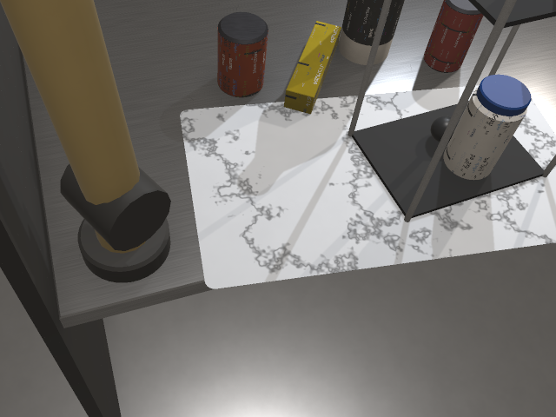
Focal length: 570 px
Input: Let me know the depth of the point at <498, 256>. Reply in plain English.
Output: About 66.7 in.
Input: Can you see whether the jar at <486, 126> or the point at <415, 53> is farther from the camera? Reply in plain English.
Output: The point at <415, 53> is farther.
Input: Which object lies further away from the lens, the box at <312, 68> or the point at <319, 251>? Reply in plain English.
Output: The box at <312, 68> is farther.
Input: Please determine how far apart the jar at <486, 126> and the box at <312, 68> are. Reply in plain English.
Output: I'd say 11.4 in.
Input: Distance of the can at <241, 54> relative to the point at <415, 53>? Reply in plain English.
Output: 13.6 in or so.
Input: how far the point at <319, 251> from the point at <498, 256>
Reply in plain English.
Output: Approximately 44.1 in.
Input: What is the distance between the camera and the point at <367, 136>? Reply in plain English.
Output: Roughly 34.2 in.
